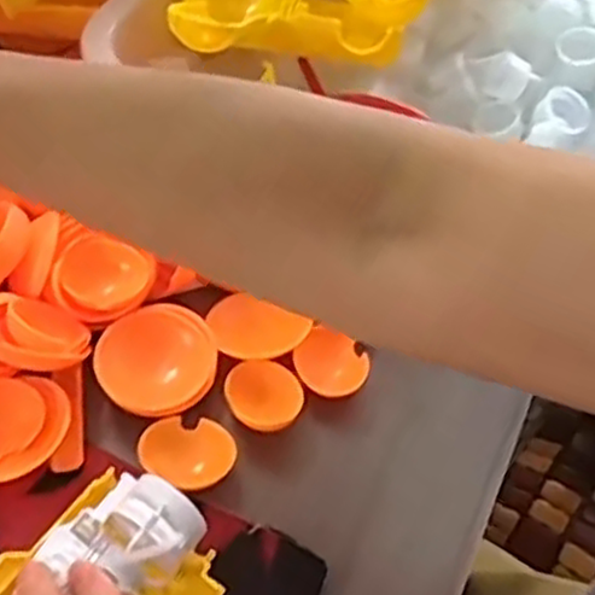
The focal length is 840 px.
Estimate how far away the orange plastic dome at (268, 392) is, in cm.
41.3
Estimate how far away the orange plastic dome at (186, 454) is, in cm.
38.8
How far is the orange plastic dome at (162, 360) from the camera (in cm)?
41.0
